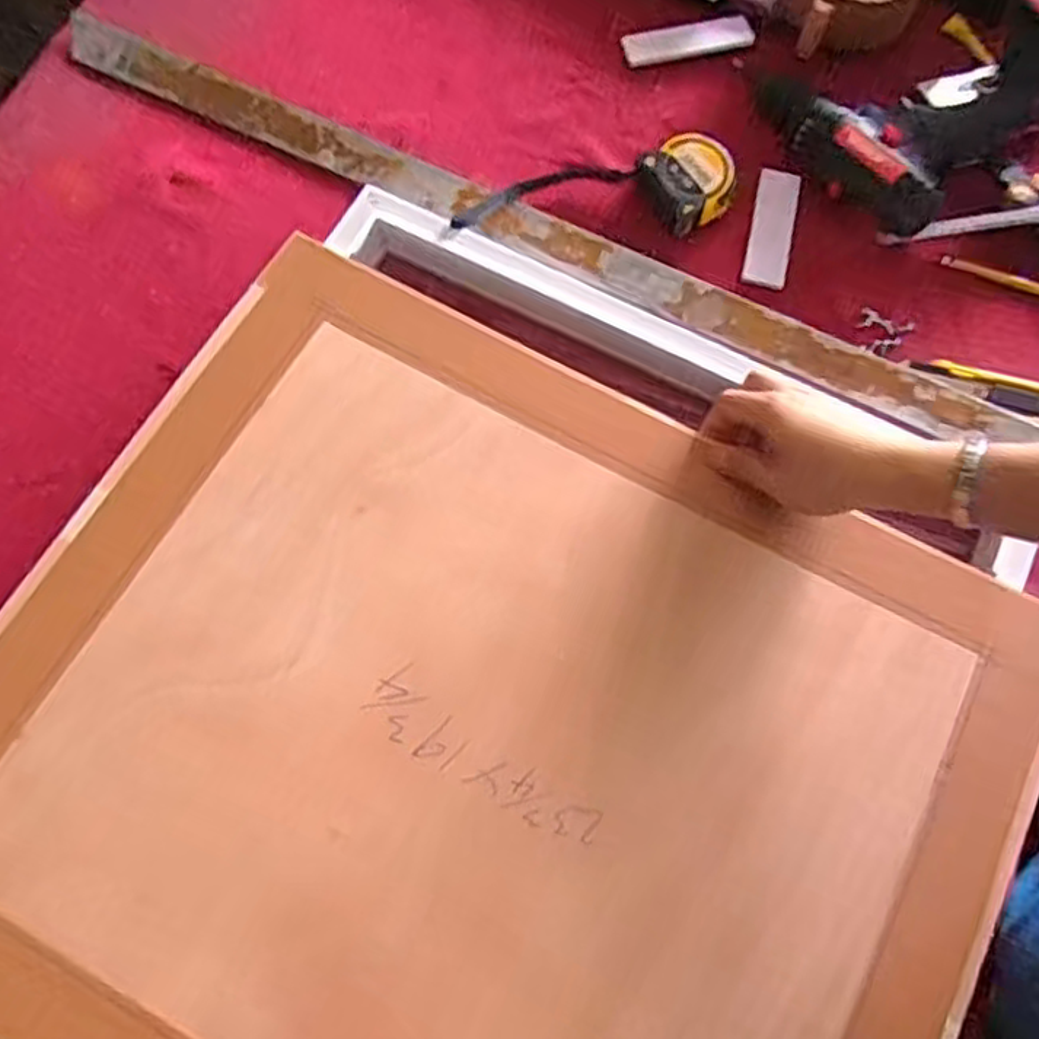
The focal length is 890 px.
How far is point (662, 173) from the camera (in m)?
0.673
